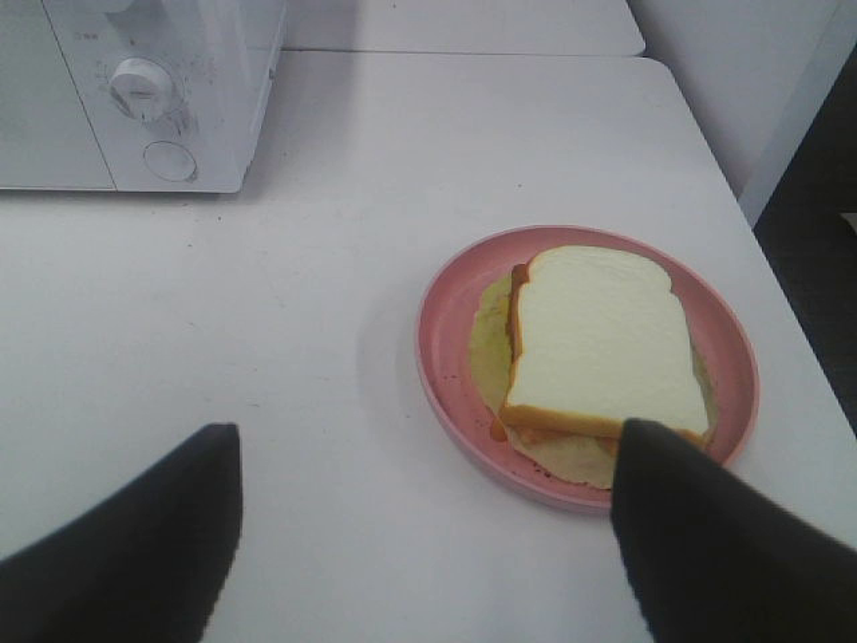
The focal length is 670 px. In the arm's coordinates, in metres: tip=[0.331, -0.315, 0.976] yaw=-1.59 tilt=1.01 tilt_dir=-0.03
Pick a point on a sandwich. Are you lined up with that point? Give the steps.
Sandwich: pixel (603, 343)
Going straight down, the gripper lands: below the picture
Offset right in the picture ≈ 0.111 m
Offset up in the picture ≈ 0.161 m
Picture right, in the arm's axes = (cos(yaw), sin(yaw)) = (cos(-1.59), sin(-1.59)) = (-0.019, -1.000)
Picture up, in the arm's axes = (-sin(yaw), cos(yaw)) = (1.000, -0.019)
Move = offset right · picture right + offset up · picture up = 0.111 · (-0.019, -1.000) + 0.161 · (1.000, -0.019) = (0.159, -0.114) m
Target = tip + move = (0.331, -0.315) + (0.159, -0.114) = (0.490, -0.429) m
Length of the move = √(0.159² + (-0.114)²) = 0.196 m
Lined up (within 0.02 m)? 0.196 ≥ 0.02, so no
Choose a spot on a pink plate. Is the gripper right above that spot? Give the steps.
Pink plate: pixel (442, 335)
Going straight down, the gripper lands: below the picture
Offset right in the picture ≈ 0.023 m
Offset up in the picture ≈ 0.193 m
Picture right, in the arm's axes = (cos(yaw), sin(yaw)) = (cos(-1.59), sin(-1.59)) = (-0.019, -1.000)
Picture up, in the arm's axes = (-sin(yaw), cos(yaw)) = (1.000, -0.019)
Move = offset right · picture right + offset up · picture up = 0.023 · (-0.019, -1.000) + 0.193 · (1.000, -0.019) = (0.193, -0.027) m
Target = tip + move = (0.331, -0.315) + (0.193, -0.027) = (0.524, -0.342) m
Length of the move = √(0.193² + (-0.027)²) = 0.195 m
Lined up (within 0.02 m)? 0.195 ≥ 0.02, so no
